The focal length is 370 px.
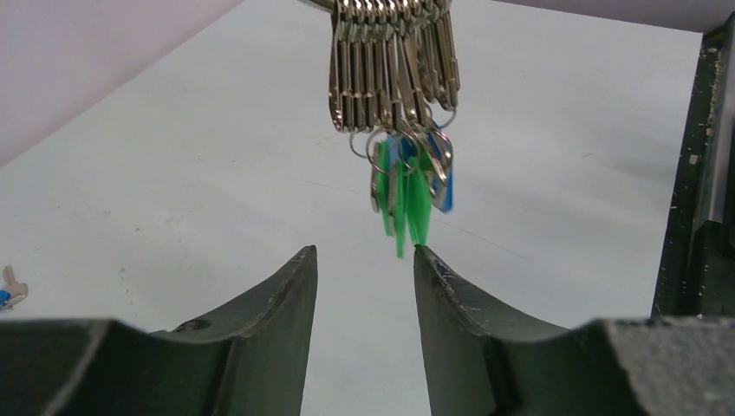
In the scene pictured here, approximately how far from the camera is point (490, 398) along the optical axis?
2.42 inches

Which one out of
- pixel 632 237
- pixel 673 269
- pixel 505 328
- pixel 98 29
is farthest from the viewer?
pixel 98 29

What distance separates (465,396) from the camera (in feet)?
0.242

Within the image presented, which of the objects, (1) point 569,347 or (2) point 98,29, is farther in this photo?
(2) point 98,29

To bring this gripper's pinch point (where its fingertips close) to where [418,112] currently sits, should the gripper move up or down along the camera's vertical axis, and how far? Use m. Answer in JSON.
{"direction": "up", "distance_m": 0.048}

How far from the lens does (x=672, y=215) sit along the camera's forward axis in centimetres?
33.9

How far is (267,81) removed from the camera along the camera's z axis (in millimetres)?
524

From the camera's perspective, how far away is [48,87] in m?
0.484

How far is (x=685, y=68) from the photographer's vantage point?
45.3 cm

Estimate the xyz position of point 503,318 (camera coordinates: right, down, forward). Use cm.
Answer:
(2.8, 2.3, 7.8)

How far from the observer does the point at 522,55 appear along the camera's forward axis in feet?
1.648

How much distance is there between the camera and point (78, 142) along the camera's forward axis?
48.2 cm

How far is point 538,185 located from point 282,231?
26.0 cm

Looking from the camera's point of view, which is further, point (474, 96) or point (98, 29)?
point (98, 29)

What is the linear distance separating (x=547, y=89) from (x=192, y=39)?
21.71 inches

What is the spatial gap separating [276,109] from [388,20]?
1.340 feet

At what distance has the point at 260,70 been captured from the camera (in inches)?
21.20

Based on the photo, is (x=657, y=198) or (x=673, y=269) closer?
(x=673, y=269)

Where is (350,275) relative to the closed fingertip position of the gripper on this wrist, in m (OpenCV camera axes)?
(-0.016, 0.040, 0.185)

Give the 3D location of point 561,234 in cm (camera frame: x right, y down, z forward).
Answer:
(17.4, 2.3, 33.8)

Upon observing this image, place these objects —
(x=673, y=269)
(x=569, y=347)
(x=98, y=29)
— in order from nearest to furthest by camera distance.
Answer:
(x=569, y=347) < (x=673, y=269) < (x=98, y=29)

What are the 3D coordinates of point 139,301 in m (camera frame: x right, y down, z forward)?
(-0.211, 0.084, 0.337)

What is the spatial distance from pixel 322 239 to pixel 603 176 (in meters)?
0.287

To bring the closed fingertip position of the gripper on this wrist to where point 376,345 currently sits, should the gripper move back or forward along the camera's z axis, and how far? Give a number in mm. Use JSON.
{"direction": "forward", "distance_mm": 146}

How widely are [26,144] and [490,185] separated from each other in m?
0.585

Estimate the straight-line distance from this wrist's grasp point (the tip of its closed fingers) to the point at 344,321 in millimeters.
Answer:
177

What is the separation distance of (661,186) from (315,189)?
0.343 metres
